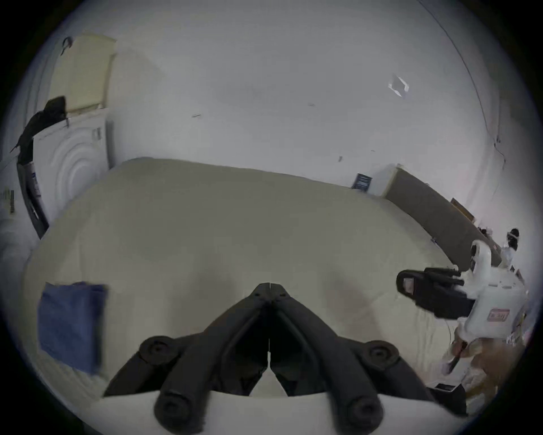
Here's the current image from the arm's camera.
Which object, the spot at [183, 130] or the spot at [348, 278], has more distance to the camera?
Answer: the spot at [183, 130]
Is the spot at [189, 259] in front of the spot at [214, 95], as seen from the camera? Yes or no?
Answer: yes
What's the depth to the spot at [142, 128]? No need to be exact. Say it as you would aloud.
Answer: twenty-six inches
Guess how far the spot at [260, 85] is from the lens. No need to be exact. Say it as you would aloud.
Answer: twenty-seven inches
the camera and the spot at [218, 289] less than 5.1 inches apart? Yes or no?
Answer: no
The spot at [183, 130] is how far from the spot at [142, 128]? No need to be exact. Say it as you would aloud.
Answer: eleven inches
